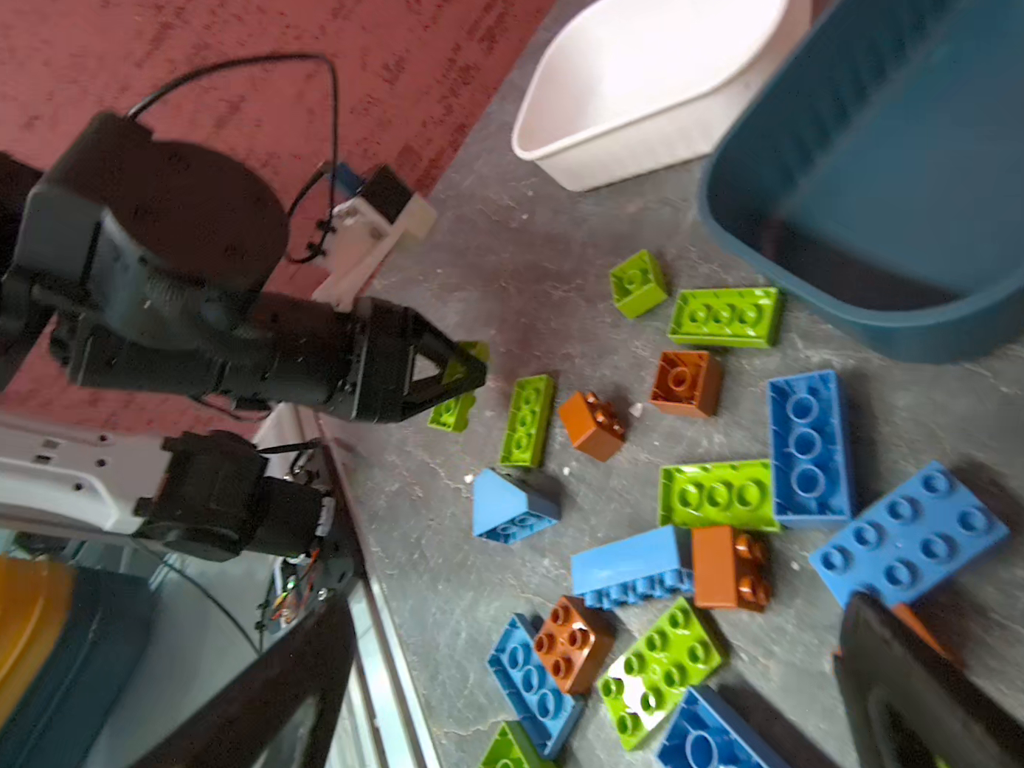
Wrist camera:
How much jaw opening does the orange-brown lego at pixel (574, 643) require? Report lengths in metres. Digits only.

0.04

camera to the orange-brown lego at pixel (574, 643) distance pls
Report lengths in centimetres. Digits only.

26

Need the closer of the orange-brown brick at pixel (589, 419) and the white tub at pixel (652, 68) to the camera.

orange-brown brick

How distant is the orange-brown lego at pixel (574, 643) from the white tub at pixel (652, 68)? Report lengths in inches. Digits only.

18

